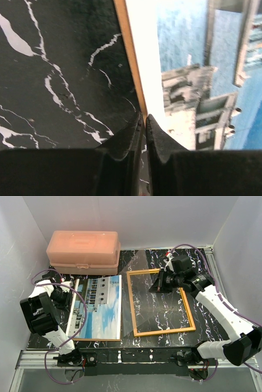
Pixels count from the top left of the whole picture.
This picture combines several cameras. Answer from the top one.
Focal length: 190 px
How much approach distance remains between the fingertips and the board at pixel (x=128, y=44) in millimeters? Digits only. 15
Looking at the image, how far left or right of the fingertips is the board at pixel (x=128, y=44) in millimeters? left 9
